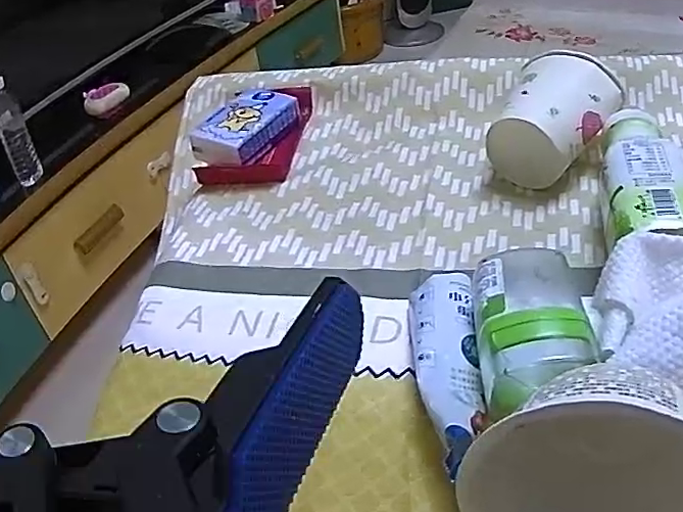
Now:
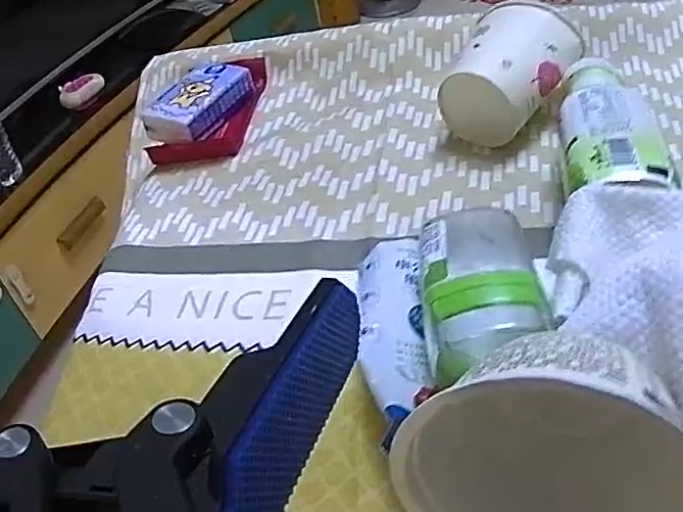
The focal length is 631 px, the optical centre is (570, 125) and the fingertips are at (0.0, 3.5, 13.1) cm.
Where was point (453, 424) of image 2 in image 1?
[515, 447]
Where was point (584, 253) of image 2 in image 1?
[630, 294]
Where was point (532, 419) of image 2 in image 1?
[584, 443]
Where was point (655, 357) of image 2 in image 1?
out of view
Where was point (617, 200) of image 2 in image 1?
[660, 247]
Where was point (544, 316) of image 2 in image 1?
[593, 349]
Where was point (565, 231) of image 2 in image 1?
[613, 273]
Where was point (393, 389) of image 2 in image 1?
[449, 412]
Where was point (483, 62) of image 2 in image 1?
[531, 109]
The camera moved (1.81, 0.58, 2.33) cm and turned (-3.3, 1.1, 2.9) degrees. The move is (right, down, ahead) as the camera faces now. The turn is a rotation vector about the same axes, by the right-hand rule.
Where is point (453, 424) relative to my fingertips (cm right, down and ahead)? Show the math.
Match in image 1: (515, 447)
Lens distortion: too large to triangulate
Depth by eye ≈ 14.7 cm
Right of the camera ≈ -3.0 cm
Down from the camera ≈ 7.7 cm
Offset = (right, down, depth) − fingertips = (-3.0, 7.7, 14.7) − (0.0, 3.5, 13.1) = (-3.0, 4.2, 1.6) cm
Between the fingers? no
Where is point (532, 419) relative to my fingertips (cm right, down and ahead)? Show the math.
Match in image 1: (584, 443)
Lens distortion: too large to triangulate
Depth by eye ≈ 14.8 cm
Right of the camera ≈ -1.0 cm
Down from the camera ≈ 7.5 cm
Offset = (right, down, depth) − fingertips = (-1.0, 7.5, 14.8) − (0.0, 3.5, 13.1) = (-1.0, 4.0, 1.7) cm
Between the fingers? no
